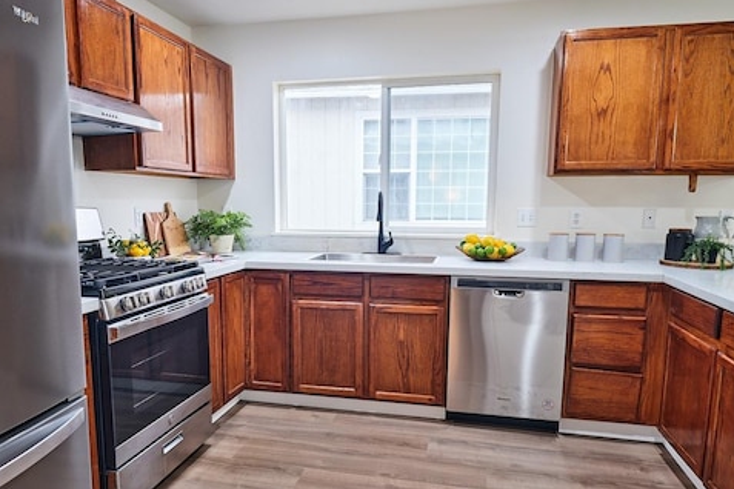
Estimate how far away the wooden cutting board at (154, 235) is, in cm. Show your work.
Edge pixels: (154, 211), (154, 252)
Physical size ≈ 26.0 cm
Size in pixels = 252 − 211 = 41 px
Focal length ≈ 510 px
Depth = focal length × physical size ÷ size in pixels = 510 × 26.0 ÷ 41 = 323.4 cm
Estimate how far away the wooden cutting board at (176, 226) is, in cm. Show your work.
Edge pixels: (166, 202), (179, 256)
Physical size ≈ 37.1 cm
Size in pixels = √((179 − 166)² + (256 − 202)²) = 56 px
Depth = focal length × physical size ÷ size in pixels = 510 × 37.1 ÷ 56 = 337.9 cm
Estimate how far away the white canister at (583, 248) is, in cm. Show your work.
Edge pixels: (584, 232), (584, 262)
Physical size ≈ 17.7 cm
Size in pixels = 262 − 232 = 30 px
Depth = focal length × physical size ÷ size in pixels = 510 × 17.7 ÷ 30 = 300.9 cm
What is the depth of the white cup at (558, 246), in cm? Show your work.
Edge pixels: (558, 232), (558, 261)
Physical size ≈ 18.0 cm
Size in pixels = 261 − 232 = 29 px
Depth = focal length × physical size ÷ size in pixels = 510 × 18.0 ÷ 29 = 316.6 cm
